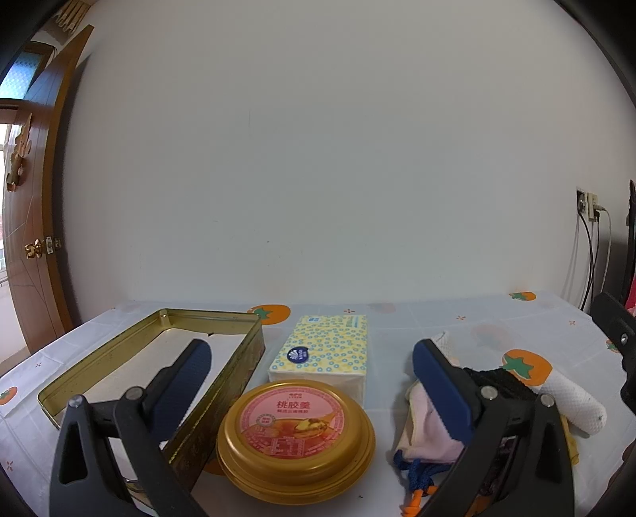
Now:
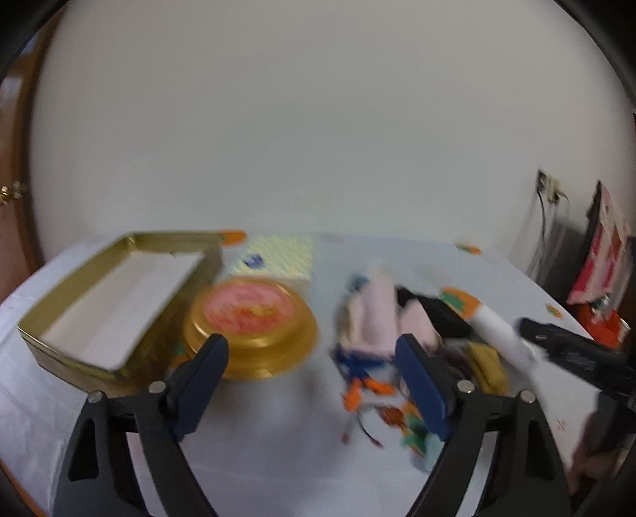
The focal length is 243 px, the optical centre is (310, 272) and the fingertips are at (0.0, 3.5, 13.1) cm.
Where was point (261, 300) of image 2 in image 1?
[307, 410]
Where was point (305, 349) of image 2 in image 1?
[361, 469]
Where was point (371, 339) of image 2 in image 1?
[436, 439]
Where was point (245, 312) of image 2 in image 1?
[288, 428]
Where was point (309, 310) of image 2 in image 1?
[364, 416]
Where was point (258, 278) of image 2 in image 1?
[303, 377]
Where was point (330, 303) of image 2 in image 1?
[388, 393]
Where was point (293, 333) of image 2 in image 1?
[347, 454]
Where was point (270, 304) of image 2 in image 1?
[318, 415]
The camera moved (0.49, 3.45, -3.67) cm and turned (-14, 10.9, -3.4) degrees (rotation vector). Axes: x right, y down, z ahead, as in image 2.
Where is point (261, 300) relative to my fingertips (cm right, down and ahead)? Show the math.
Same point in image 1: (307, 410)
Lens distortion: too large to triangulate
Estimated depth ≈ 21.2 cm
Right of the camera = (x - centre x) * depth / focal length = (261 - 310) * 21.2 / 243 = -4.3 cm
Down from the camera = (y - centre y) * depth / focal length = (300 - 272) * 21.2 / 243 = 2.4 cm
Offset = (right, down, depth) - fingertips = (-4.3, 2.4, 21.2) - (0.0, 3.5, 13.1) = (-4.3, -1.1, 8.1) cm
Would closing now pinch that exact spot? no
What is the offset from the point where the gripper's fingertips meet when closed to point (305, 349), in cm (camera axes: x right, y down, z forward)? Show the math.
Same point in image 1: (361, 469)
Lens distortion: too large to triangulate
Estimated depth ≈ 18.8 cm
Right of the camera ≈ -0.4 cm
Down from the camera ≈ 6.2 cm
Offset = (right, down, depth) - fingertips = (-0.4, 6.2, 18.8) - (0.0, 3.5, 13.1) = (-0.4, 2.7, 5.7) cm
Would closing now pinch that exact spot? no
